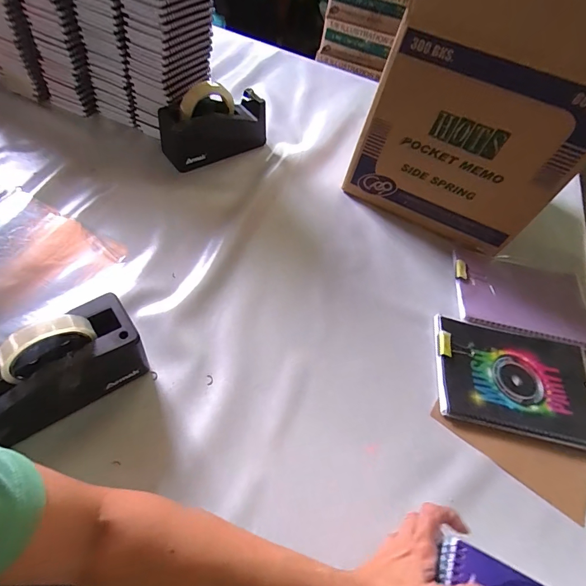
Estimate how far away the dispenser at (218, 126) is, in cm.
70.1
